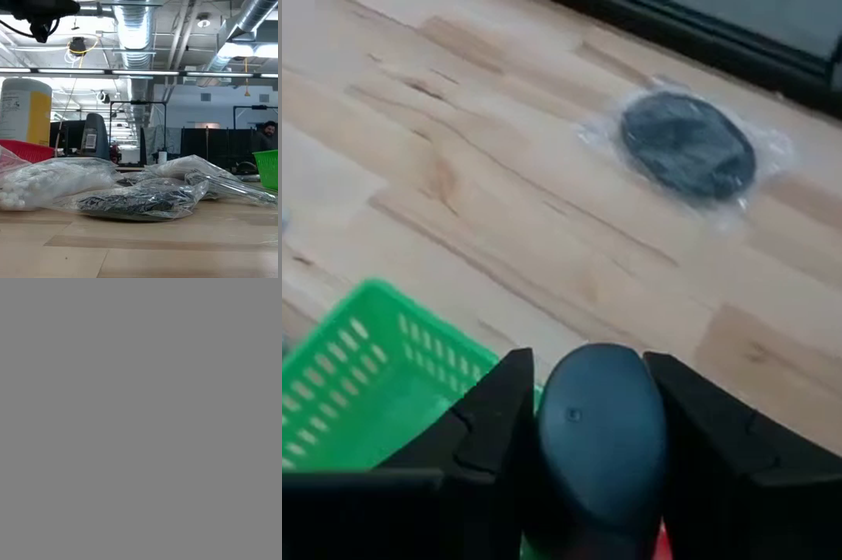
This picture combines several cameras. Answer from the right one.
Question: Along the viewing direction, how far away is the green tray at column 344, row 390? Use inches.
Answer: It's 9.4 in away.

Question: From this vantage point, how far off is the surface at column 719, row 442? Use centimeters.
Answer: That's 6.7 cm.

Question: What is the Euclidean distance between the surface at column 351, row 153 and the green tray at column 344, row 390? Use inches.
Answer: Close to 6.8 in.

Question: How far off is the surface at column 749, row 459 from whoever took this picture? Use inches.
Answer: That's 2.5 in.

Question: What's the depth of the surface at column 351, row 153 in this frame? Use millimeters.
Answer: Around 333 mm.

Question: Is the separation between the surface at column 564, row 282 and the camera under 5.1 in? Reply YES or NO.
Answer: NO

